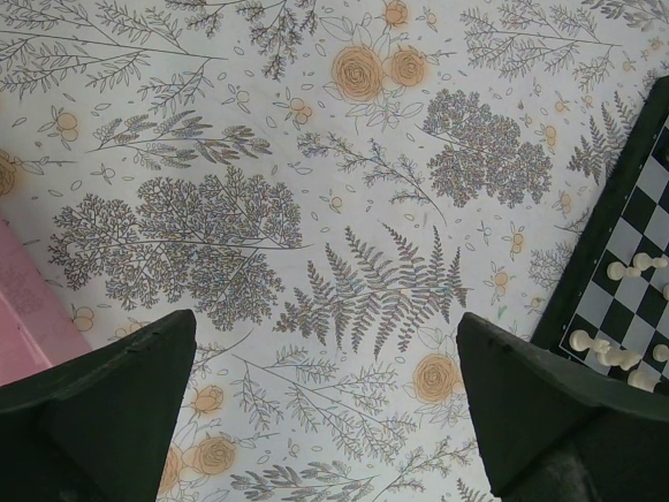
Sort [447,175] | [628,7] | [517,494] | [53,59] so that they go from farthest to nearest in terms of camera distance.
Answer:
[628,7]
[447,175]
[53,59]
[517,494]

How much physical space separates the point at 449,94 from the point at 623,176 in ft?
0.593

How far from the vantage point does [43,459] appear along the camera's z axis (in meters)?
0.072

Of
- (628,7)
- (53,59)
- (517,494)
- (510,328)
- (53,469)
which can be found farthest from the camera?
(628,7)

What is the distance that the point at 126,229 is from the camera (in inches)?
10.90

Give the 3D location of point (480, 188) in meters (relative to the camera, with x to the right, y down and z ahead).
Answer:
(0.117, -0.050, 0.363)

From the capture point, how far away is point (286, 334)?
313mm

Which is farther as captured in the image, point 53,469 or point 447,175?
point 447,175

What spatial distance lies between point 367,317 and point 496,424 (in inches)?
8.79

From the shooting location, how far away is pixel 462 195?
35.7 centimetres

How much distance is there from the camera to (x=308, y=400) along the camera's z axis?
1.049ft

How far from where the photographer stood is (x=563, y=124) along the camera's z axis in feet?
1.275

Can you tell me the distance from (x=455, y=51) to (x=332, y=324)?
23.0cm

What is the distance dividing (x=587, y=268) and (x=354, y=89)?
248mm

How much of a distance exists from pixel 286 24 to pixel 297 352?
22.6cm

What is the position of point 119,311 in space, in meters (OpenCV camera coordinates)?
(-0.135, 0.038, 0.277)

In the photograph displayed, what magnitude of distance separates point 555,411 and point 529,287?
12.83 inches

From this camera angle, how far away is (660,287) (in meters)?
0.412

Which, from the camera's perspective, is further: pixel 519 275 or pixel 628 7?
pixel 628 7

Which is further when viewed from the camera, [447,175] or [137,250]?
[447,175]

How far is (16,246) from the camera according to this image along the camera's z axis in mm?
250

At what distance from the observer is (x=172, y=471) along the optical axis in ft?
0.950

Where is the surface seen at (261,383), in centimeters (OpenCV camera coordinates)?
(-5.0, 9.2, 30.8)
